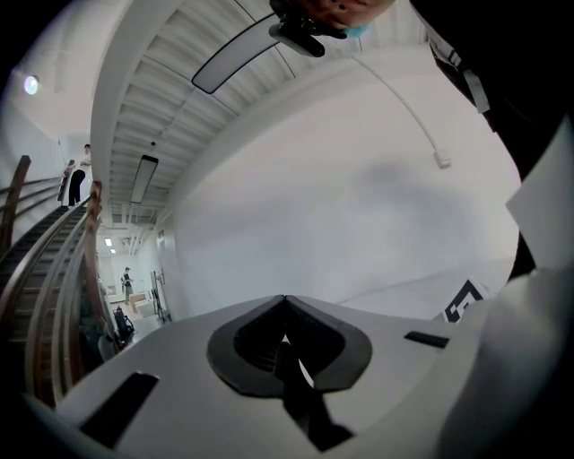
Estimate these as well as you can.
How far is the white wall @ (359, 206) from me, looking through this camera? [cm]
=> 68 centimetres.
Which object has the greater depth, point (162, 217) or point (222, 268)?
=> Point (162, 217).
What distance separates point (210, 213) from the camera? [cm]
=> 132 centimetres.
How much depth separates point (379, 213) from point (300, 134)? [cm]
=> 21 centimetres.
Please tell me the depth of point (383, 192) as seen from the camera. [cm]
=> 62 centimetres.
